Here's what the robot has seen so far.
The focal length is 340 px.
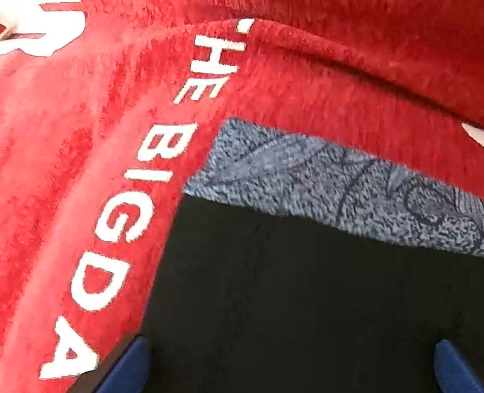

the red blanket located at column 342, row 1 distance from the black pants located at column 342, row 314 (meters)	0.17
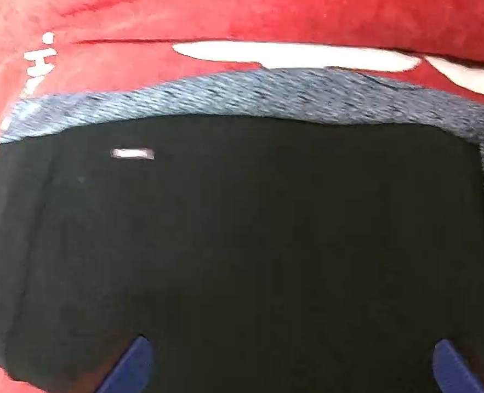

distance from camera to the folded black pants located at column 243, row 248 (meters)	0.14
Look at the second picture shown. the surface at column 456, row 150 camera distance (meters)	0.15
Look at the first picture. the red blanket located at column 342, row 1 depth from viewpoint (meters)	0.17
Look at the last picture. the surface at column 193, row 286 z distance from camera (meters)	0.14
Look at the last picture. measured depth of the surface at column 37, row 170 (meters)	0.18
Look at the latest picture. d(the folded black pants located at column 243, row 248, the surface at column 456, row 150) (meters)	0.12
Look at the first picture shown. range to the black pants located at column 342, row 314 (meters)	0.10
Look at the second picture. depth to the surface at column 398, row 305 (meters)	0.12
